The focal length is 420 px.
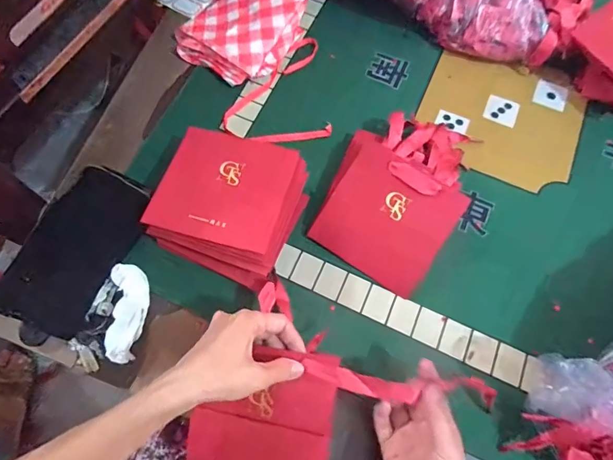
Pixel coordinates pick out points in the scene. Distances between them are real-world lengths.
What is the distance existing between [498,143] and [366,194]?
0.224 m

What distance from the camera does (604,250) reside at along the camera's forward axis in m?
0.530

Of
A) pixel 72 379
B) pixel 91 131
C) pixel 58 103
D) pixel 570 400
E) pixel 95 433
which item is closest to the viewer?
pixel 95 433

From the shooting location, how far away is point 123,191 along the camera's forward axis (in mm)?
524

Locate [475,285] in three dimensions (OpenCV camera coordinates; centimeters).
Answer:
(20.2, 6.5, 51.5)

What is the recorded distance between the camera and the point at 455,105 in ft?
1.952

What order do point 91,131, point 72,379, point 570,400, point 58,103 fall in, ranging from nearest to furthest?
point 570,400, point 58,103, point 91,131, point 72,379

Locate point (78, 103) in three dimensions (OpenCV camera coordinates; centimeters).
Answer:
(-28.2, -15.7, 49.3)

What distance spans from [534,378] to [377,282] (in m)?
0.192

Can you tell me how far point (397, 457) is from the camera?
40.2 cm

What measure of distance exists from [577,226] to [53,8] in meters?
0.644

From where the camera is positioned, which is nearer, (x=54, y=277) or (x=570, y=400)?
(x=570, y=400)

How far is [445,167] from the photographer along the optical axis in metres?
0.520

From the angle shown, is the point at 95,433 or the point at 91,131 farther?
the point at 91,131

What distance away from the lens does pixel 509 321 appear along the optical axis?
499 mm

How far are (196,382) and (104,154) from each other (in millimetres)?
365

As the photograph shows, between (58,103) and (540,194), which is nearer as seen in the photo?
(58,103)

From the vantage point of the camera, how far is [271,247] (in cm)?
48.1

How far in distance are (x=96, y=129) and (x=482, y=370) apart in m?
0.561

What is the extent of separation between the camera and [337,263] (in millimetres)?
512

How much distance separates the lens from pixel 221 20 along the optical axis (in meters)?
0.586

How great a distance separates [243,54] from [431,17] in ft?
0.913

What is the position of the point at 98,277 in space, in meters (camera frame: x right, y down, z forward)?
(-0.257, 0.058, 0.503)
